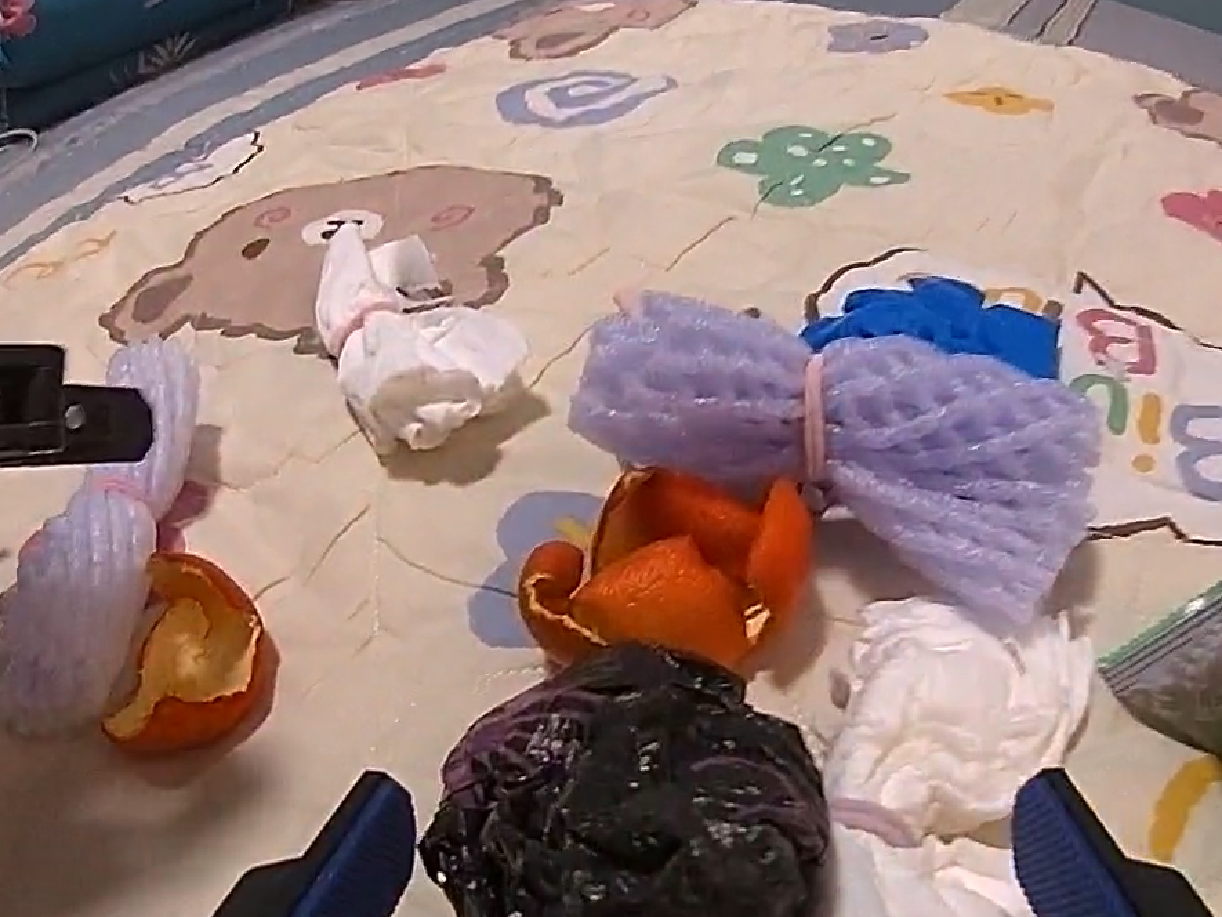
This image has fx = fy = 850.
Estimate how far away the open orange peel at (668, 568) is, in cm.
18.9
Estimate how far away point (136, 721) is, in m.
0.163
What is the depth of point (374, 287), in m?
0.288
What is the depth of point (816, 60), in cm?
52.2
